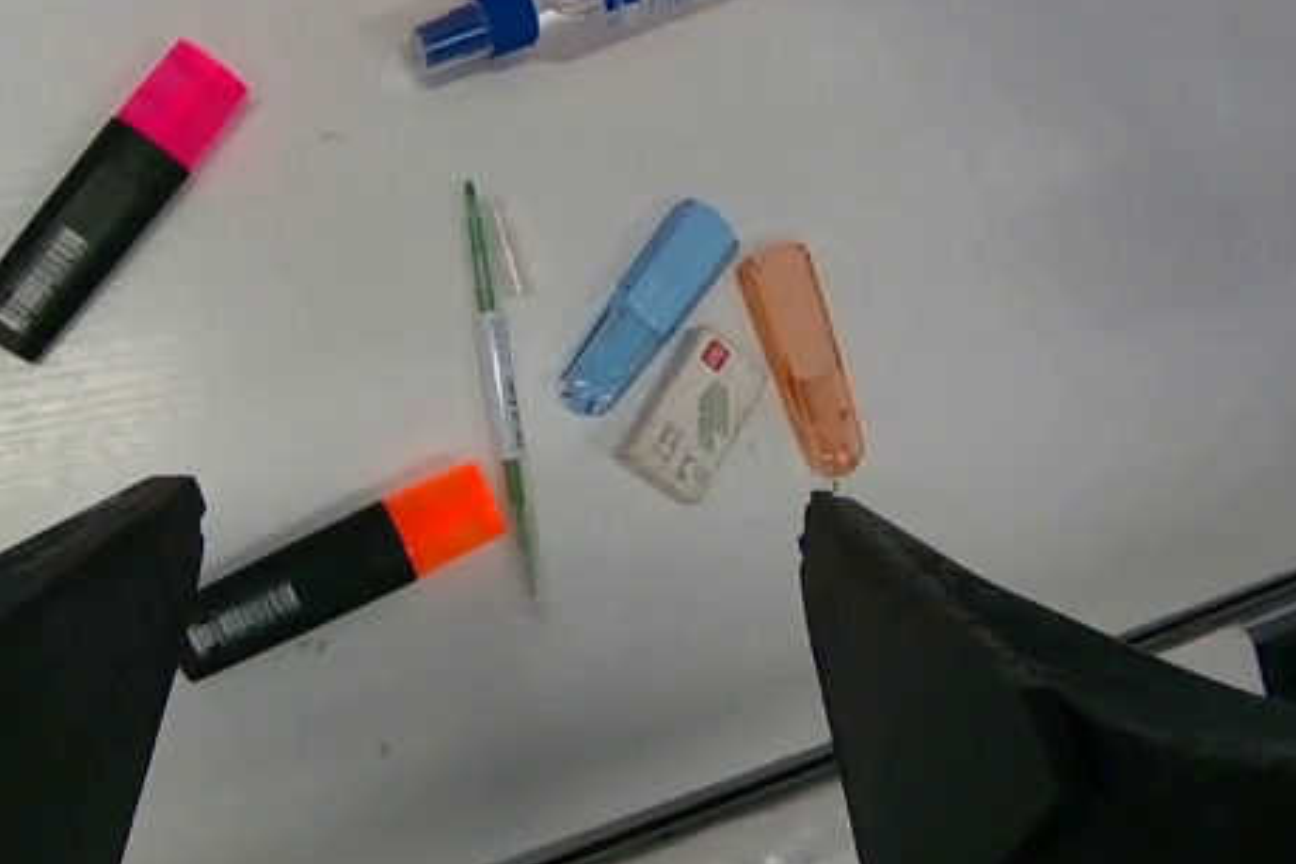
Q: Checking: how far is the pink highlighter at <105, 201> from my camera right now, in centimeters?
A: 31.8 cm
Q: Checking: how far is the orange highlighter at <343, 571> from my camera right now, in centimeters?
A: 32.9 cm
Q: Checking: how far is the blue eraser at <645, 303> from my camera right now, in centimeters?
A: 37.2 cm
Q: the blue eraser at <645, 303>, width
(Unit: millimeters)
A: 24 mm
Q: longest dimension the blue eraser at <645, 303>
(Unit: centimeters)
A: 8.6 cm
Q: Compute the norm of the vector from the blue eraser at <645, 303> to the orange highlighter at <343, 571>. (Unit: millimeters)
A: 132 mm
